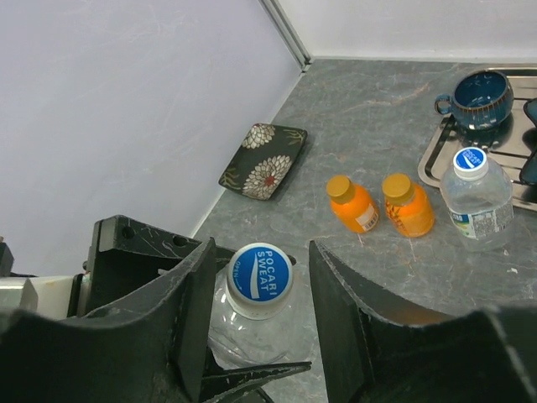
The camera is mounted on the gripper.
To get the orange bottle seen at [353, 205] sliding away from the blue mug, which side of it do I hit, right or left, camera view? right
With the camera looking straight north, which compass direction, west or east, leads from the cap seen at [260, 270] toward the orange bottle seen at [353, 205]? east
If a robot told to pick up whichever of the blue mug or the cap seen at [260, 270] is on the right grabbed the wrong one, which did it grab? the cap
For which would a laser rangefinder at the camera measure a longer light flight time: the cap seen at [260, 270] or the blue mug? the blue mug
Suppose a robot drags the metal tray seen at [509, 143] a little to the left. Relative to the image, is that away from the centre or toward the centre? toward the centre
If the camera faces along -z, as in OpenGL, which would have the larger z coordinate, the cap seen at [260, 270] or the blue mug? the cap
